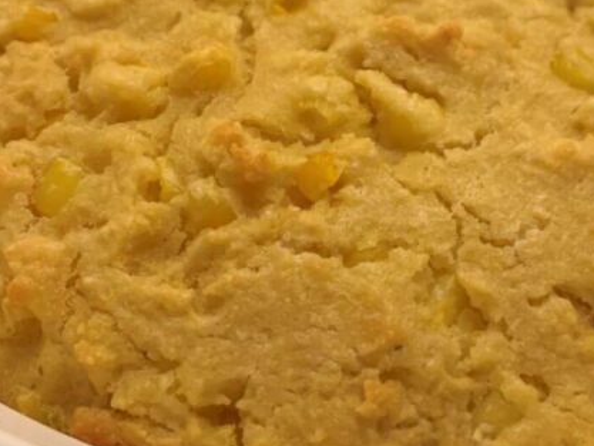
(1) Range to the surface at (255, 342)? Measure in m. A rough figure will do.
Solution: around 0.28 meters
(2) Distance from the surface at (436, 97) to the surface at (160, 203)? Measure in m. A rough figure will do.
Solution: around 0.05 meters
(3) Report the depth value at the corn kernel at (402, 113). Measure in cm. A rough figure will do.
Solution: around 29 centimeters
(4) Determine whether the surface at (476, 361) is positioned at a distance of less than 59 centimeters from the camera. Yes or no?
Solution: yes
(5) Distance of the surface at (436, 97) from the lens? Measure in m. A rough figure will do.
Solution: around 0.30 meters
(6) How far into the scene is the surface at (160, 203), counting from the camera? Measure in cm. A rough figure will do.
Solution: around 29 centimeters
